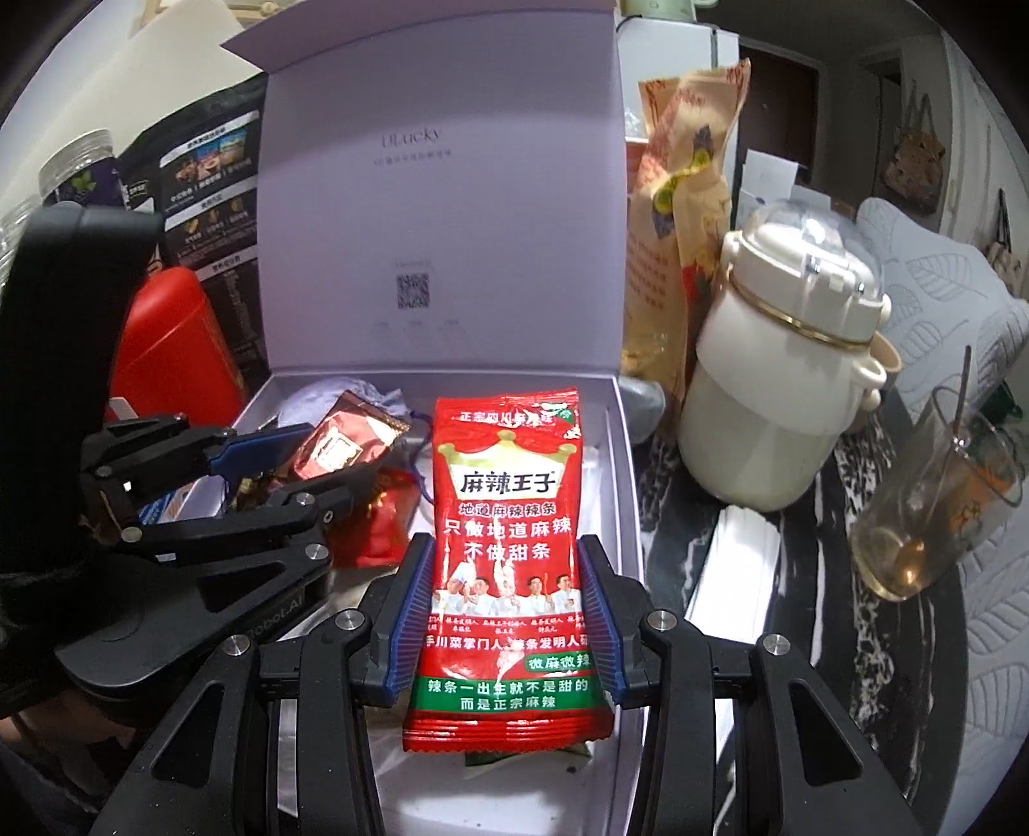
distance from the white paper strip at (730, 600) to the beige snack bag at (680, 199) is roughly 186 millimeters
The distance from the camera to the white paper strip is 147 millimeters.
